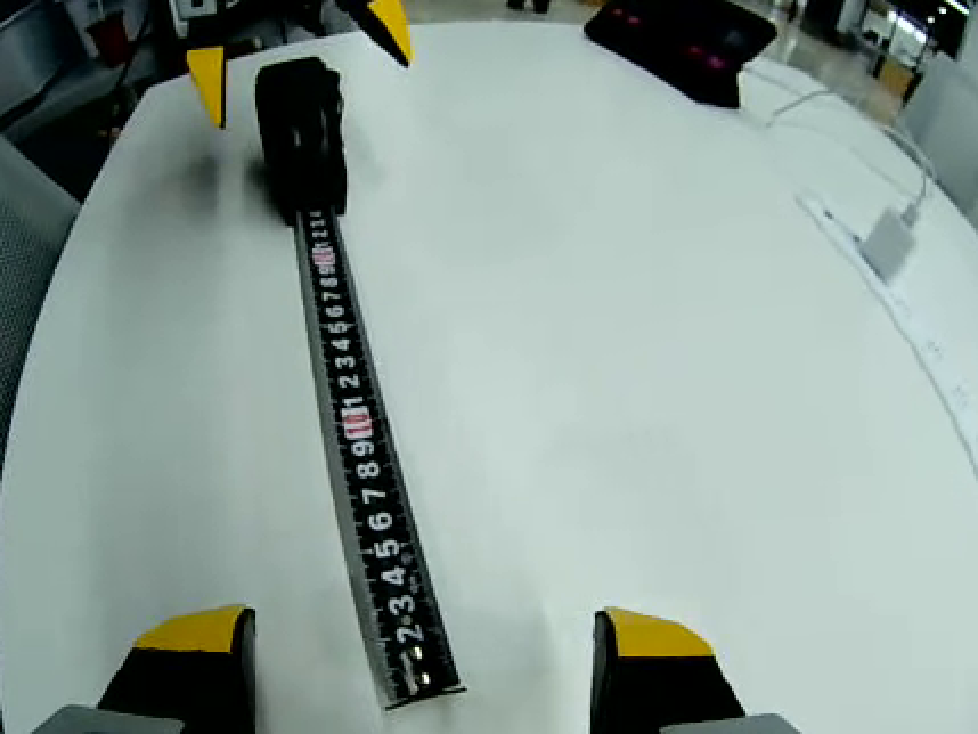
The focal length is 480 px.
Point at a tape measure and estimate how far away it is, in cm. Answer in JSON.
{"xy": [397, 602], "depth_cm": 14.3}
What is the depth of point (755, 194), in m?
0.283
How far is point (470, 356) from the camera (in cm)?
20.8
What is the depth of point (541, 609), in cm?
15.2
